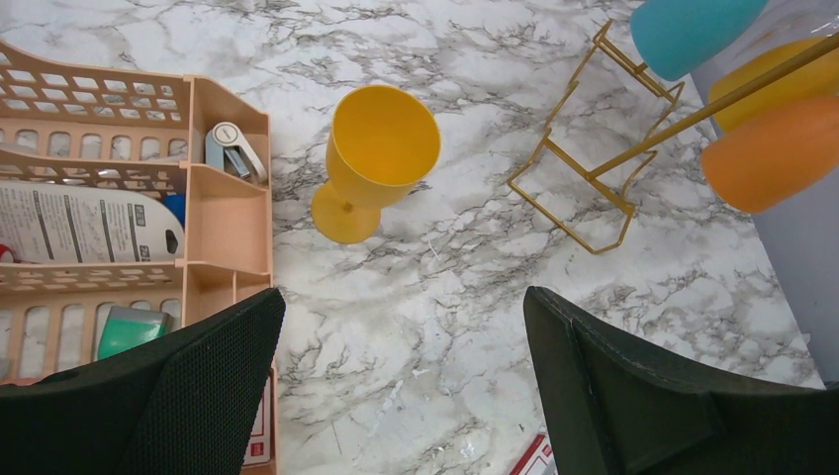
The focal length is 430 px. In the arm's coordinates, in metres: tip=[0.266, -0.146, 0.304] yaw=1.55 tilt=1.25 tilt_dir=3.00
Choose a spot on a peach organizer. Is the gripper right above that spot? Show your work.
Peach organizer: pixel (100, 118)
Going straight down, the gripper lands at: (310, 363)
Error right in the picture ~ -0.210 m
Error up in the picture ~ 0.212 m
Picture right, in the arm's axes = (cos(yaw), sin(yaw)) = (cos(1.55), sin(1.55)) = (0.021, 1.000)
Picture up, in the arm's axes = (-sin(yaw), cos(yaw)) = (-1.000, 0.021)
Move = error right * picture right + error up * picture up = -0.210 * (0.021, 1.000) + 0.212 * (-1.000, 0.021) = (-0.216, -0.206) m
Target = tip + move = (0.266, -0.146) + (-0.216, -0.206) = (0.050, -0.352) m
Distance to move = sqrt((-0.216)**2 + (-0.206)**2) = 0.298 m
Lined up (within 0.02 m)? 0.298 >= 0.02, so no
